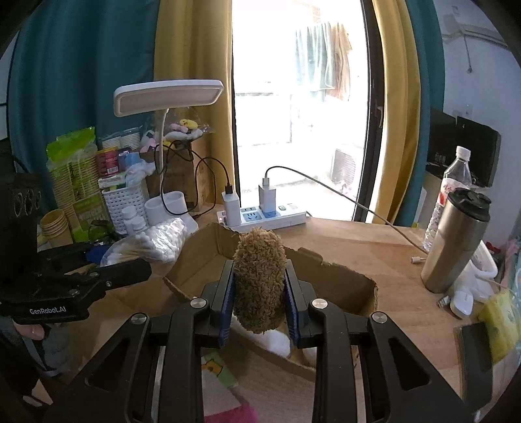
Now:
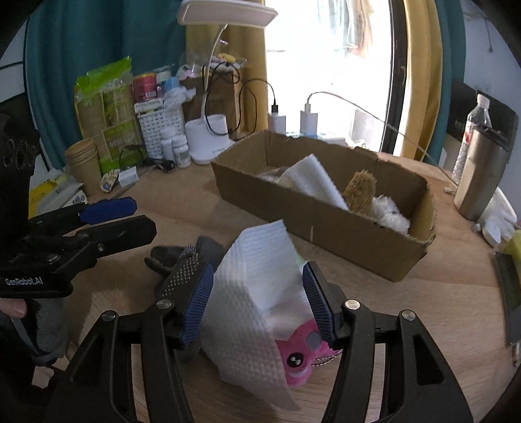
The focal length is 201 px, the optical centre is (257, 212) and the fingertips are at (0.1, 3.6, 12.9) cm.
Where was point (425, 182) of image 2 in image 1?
[373, 284]
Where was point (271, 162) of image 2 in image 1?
[222, 251]
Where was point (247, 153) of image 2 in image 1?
[196, 246]
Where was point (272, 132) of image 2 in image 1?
[220, 225]
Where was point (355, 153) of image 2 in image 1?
[299, 254]
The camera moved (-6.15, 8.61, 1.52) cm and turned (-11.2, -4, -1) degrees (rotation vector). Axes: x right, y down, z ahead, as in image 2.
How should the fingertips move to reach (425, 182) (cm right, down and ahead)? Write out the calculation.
In image 1: (373, 284)
Lens distortion: too large to triangulate
Estimated depth ≈ 18.5 cm
Right of the camera ≈ 21.1 cm
Down from the camera ≈ -3.8 cm
From the fingertips = (right, down, depth) − fingertips = (21.1, -3.8, 18.5) − (0.1, 3.6, 12.9) = (21.0, -7.4, 5.6) cm
Would closing now pinch that exact spot? no
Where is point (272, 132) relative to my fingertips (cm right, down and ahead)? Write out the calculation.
In image 1: (220, 225)
Lens distortion: too large to triangulate
Estimated depth ≈ 30.5 cm
Right of the camera ≈ 2.5 cm
Down from the camera ≈ -13.0 cm
From the fingertips = (right, down, depth) − fingertips = (2.5, -13.0, 30.5) − (0.1, 3.6, 12.9) = (2.4, -16.6, 17.6) cm
Would closing now pinch that exact spot? no
